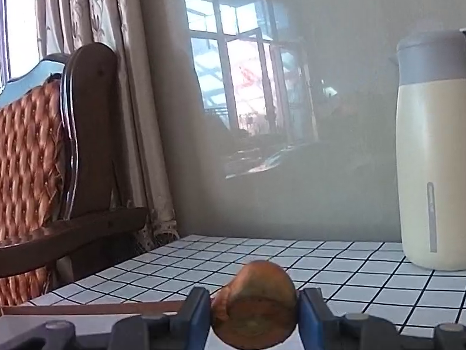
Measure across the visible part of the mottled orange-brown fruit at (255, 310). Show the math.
Actual size ~ 2.7 cm
Edges: (224, 342), (289, 278)
Size in pixels = sqrt((289 - 224)**2 + (342 - 278)**2) = 91 px
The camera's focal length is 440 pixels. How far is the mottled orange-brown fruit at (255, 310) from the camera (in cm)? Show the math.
Depth = focal length * actual size / size in pixels = 440 * 2.7 / 91 = 13.1 cm
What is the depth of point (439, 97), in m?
0.448
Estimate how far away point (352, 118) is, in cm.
65.6
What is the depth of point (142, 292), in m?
0.555
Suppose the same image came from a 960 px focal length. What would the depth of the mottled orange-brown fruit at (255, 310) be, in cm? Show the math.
Depth = focal length * actual size / size in pixels = 960 * 2.7 / 91 = 28.5 cm
